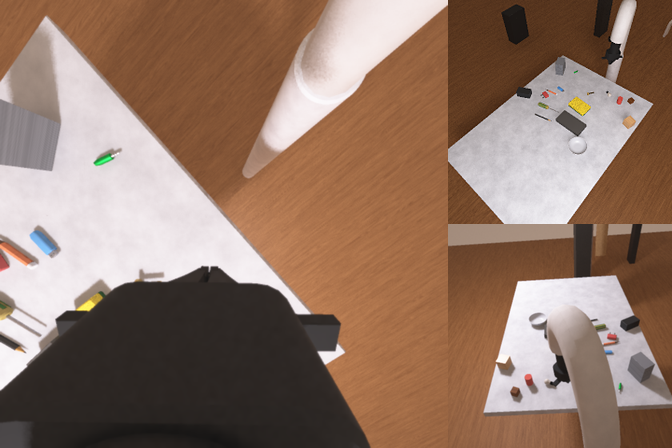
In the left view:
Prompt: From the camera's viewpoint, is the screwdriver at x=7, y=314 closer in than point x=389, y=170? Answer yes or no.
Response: Yes

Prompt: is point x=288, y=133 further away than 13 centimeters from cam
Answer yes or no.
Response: Yes

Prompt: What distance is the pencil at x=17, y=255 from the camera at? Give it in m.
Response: About 0.278 meters

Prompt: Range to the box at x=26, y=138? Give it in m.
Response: About 0.214 meters

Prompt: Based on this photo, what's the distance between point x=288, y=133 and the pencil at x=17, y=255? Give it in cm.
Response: About 53.2 centimeters

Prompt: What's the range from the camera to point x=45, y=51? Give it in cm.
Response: About 22.8 centimeters

